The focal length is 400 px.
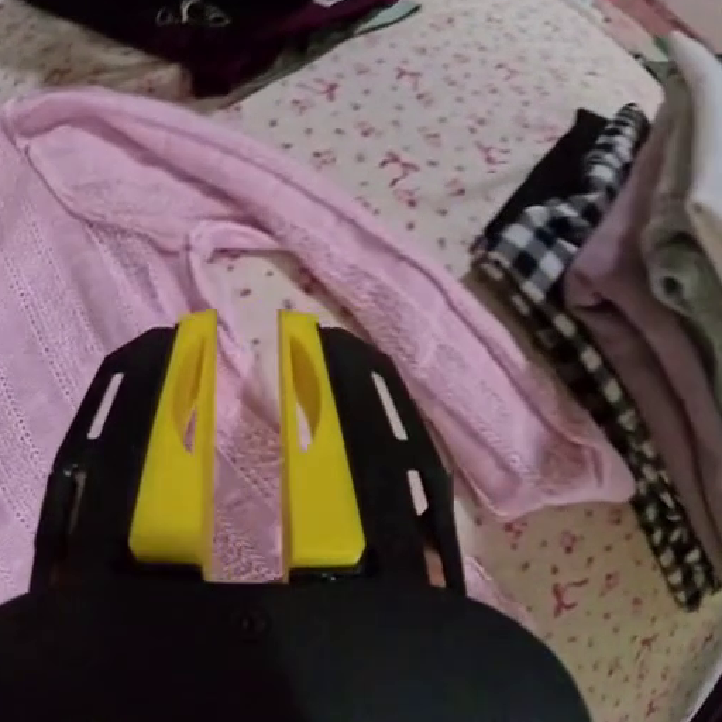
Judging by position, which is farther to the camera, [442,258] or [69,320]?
[442,258]

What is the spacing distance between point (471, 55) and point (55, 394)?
43.3 cm

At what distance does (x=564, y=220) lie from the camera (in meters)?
0.22

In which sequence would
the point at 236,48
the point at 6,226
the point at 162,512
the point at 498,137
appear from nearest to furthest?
1. the point at 162,512
2. the point at 6,226
3. the point at 236,48
4. the point at 498,137

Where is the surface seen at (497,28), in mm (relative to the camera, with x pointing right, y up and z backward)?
(179, 347, -338)

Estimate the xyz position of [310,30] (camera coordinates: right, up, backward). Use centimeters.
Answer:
(-2.0, 24.1, -22.8)

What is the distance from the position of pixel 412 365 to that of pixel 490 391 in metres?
0.04

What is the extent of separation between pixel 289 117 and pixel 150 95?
0.355 ft

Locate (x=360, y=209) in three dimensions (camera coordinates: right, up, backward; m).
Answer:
(0.002, 0.078, -0.200)

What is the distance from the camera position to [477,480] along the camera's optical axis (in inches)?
7.70

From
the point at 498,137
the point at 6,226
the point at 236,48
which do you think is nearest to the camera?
the point at 6,226

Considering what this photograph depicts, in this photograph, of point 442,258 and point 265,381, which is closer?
point 265,381

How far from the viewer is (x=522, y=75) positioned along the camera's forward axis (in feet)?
1.04

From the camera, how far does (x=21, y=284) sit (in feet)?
0.53

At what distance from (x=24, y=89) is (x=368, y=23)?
0.31 meters

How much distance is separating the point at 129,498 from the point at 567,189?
0.902ft

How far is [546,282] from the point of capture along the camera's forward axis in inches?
8.30

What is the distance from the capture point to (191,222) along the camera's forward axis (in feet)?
0.63

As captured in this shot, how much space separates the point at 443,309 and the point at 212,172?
0.14 m

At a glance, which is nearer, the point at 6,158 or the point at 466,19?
the point at 6,158

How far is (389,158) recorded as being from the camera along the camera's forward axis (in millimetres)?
248

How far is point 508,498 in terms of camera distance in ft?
0.64

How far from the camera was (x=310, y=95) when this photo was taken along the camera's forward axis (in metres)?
0.25
